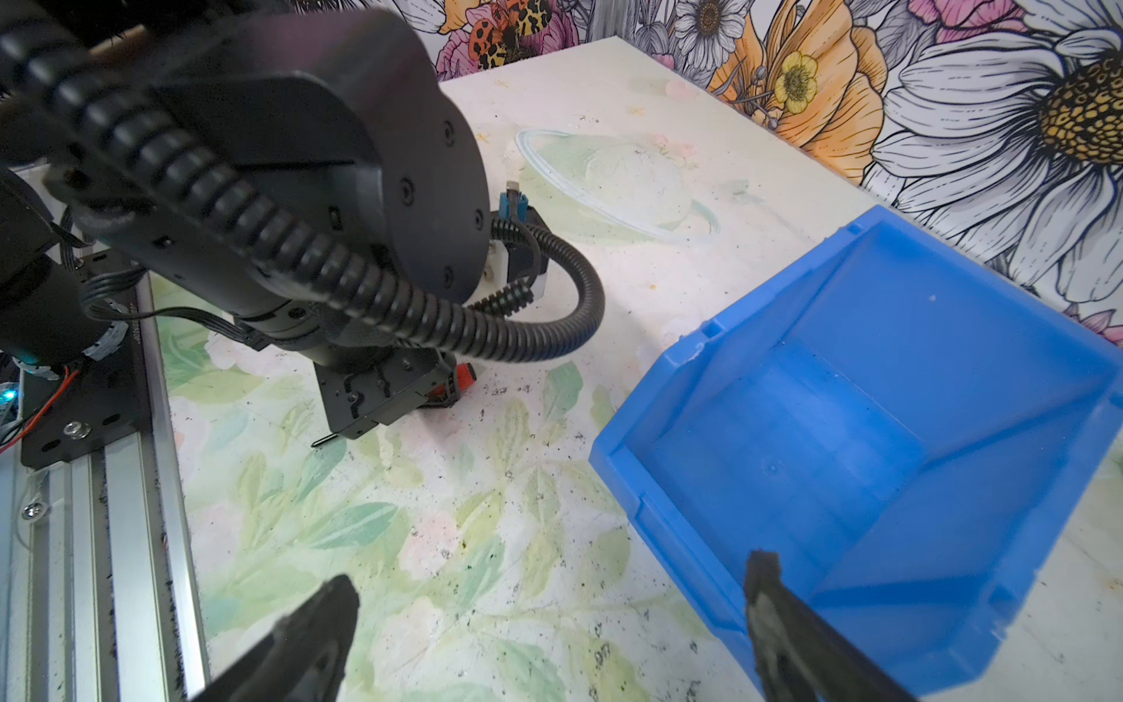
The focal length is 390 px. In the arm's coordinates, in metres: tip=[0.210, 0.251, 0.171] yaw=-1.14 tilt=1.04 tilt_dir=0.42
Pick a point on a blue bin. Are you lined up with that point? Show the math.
Blue bin: pixel (879, 425)
Spot straight below the gripper: (542, 621)
Error right in the image ≈ 0.261 m
Error up in the image ≈ 0.118 m
Image right, in the arm's axes = (cos(yaw), sin(yaw)) = (cos(-1.14), sin(-1.14)) = (0.418, -0.909)
Image up, in the arm's axes = (-sin(yaw), cos(yaw)) = (0.909, 0.418)
Move = error right * image right + error up * image up = 0.261 * (0.418, -0.909) + 0.118 * (0.909, 0.418) = (0.216, -0.188) m
Goal = tip + move = (0.210, 0.251) + (0.216, -0.188) = (0.426, 0.063) m
Distance to move = sqrt(0.216^2 + (-0.188)^2) = 0.286 m
Lined up (within 0.02 m)? 0.286 >= 0.02, so no
